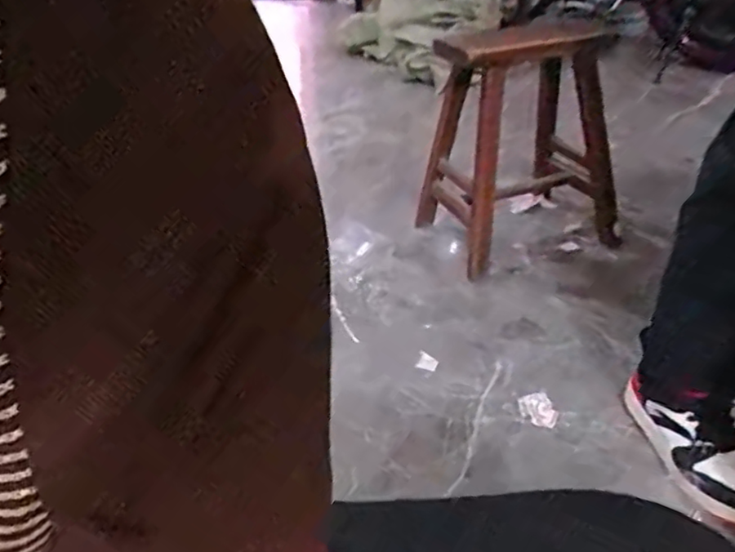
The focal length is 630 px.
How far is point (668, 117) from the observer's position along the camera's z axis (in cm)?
236.8

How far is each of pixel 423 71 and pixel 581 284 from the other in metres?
1.73

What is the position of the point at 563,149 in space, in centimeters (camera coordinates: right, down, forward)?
(48.4, -31.3, 154.8)

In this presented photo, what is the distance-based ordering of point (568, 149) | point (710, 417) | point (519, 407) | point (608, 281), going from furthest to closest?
point (568, 149)
point (608, 281)
point (519, 407)
point (710, 417)

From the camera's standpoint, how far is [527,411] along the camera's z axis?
3.350ft

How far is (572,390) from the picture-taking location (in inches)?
40.06

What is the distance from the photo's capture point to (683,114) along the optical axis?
2.25m

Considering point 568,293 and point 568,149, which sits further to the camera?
point 568,149

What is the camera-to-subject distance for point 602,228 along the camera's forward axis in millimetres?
1572

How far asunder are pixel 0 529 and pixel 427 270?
1.33 m

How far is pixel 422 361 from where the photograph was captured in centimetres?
114.8

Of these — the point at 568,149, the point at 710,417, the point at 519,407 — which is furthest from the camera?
the point at 568,149

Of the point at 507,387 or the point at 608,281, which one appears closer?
the point at 507,387

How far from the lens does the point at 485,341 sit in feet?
3.86

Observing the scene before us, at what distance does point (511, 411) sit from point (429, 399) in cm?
13.7

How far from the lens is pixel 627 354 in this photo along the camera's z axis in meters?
1.10

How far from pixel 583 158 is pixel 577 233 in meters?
0.19

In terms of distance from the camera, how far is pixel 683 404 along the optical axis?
2.887 feet

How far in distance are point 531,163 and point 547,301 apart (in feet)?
1.73

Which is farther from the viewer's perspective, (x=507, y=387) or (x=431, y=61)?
(x=431, y=61)

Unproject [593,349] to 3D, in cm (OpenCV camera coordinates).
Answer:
(41.3, 13.5, 115.1)

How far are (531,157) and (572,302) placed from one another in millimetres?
538

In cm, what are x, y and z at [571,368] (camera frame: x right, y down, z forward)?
(34.2, 15.6, 105.6)
